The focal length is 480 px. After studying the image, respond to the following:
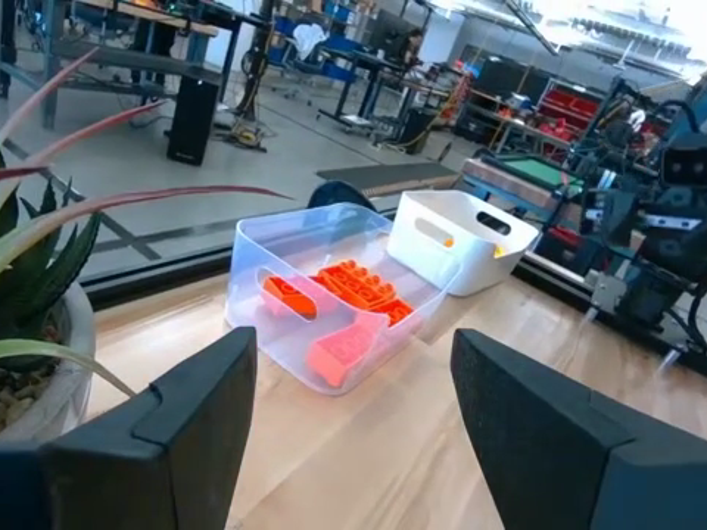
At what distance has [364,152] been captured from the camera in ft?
16.66

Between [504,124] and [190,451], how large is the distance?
5.02 m

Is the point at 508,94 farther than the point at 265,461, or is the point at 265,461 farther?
the point at 508,94

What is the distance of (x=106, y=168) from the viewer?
279.7 cm

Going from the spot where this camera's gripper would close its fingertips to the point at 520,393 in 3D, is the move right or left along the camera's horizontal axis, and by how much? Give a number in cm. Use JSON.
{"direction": "right", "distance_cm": 2.5}

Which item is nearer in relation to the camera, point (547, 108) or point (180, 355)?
point (180, 355)

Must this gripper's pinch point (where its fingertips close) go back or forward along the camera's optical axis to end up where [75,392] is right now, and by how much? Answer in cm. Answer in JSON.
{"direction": "forward", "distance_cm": 2.6}

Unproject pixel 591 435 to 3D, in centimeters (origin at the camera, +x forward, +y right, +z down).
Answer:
(6.5, 3.1, 2.2)

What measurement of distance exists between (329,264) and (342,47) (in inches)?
177.39

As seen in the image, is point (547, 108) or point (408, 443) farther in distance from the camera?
point (547, 108)

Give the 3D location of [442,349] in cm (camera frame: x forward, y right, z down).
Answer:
(45.8, 8.3, 8.0)

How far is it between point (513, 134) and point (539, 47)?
77.2cm

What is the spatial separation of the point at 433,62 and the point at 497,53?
0.57 meters

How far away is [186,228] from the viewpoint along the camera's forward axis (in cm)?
247.9

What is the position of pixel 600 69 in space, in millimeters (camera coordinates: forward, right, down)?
(4267, 2124, -1688)

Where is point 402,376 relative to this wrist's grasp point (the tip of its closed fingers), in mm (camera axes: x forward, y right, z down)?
(285, 37, 71)

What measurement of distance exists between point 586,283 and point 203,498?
2.544 ft

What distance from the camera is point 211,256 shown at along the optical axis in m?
0.43

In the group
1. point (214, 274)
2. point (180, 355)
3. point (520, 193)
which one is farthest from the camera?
point (520, 193)

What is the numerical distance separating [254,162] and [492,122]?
240.1cm

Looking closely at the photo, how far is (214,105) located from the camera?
127.16 inches

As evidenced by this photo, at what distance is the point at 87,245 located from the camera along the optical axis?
151 millimetres

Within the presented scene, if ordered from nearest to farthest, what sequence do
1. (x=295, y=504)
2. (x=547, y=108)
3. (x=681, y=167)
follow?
1. (x=295, y=504)
2. (x=681, y=167)
3. (x=547, y=108)

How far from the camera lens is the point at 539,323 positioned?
1.976 feet

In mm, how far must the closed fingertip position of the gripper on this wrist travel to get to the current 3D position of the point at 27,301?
105

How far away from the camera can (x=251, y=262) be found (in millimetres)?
342

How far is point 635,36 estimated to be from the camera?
408.8 centimetres
